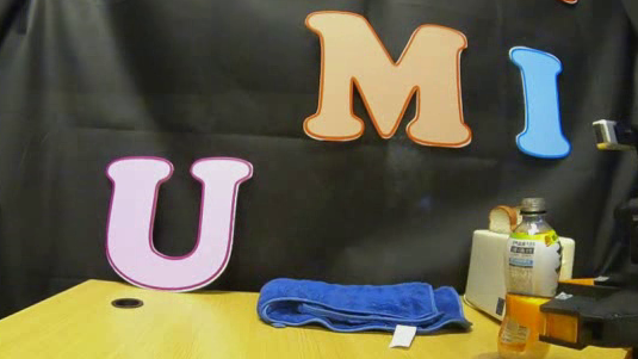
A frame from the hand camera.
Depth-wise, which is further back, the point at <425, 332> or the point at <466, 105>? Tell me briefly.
Looks like the point at <466, 105>.

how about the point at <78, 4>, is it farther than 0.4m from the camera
Yes.

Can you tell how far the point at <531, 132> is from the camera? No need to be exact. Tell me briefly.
Close to 0.80m.

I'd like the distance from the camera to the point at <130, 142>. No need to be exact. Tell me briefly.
Depth: 0.73m.

